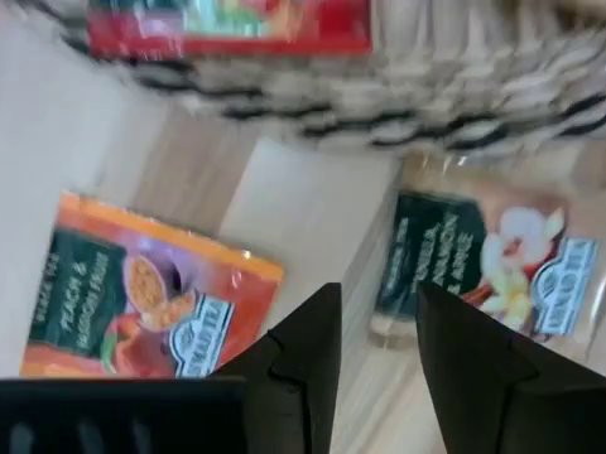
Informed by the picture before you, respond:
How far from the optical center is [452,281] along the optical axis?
0.130 metres

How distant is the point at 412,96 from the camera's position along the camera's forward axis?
0.119 metres

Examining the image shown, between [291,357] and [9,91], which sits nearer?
[291,357]

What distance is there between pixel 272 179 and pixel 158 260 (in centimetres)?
4.5

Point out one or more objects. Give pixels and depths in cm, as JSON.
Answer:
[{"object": "orange sachet", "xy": [128, 309], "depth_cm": 14.1}, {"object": "pale sachet", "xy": [508, 271], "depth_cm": 12.8}]

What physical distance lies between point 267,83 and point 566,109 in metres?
0.090

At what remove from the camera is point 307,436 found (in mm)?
60

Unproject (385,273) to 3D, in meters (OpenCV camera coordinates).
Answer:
(0.027, 0.015, 0.133)

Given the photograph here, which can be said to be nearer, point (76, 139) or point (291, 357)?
point (291, 357)

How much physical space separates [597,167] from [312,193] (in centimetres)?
9.1

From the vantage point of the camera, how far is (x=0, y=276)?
0.146 metres

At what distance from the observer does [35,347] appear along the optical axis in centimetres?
14.8

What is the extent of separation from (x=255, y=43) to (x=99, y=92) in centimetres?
5.3

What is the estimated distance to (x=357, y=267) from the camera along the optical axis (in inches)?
5.25

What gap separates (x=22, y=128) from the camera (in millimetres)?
136

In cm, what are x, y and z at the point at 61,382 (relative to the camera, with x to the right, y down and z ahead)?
(-2.2, 1.4, 4.0)

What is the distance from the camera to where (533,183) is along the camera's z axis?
4.85 inches
